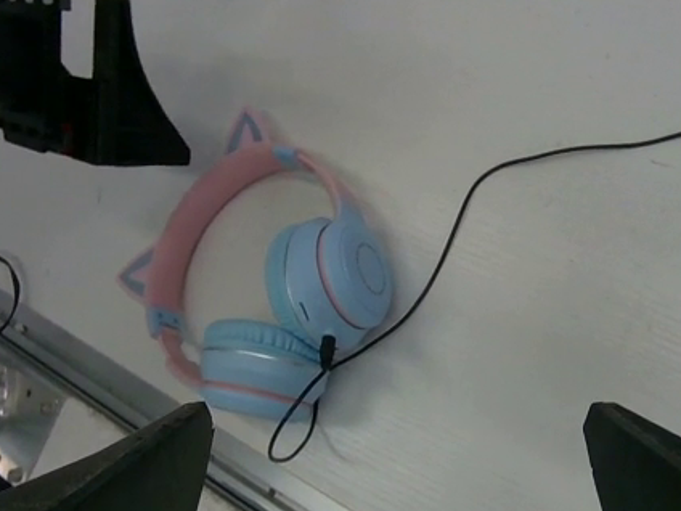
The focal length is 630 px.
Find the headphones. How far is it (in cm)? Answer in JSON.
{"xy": [326, 265], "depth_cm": 36.6}
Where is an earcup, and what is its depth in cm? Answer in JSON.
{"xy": [256, 365], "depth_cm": 36.6}
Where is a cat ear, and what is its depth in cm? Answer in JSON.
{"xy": [248, 129], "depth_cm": 47.3}
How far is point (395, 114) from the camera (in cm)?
44.9
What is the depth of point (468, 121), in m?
0.426
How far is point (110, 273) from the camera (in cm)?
52.9
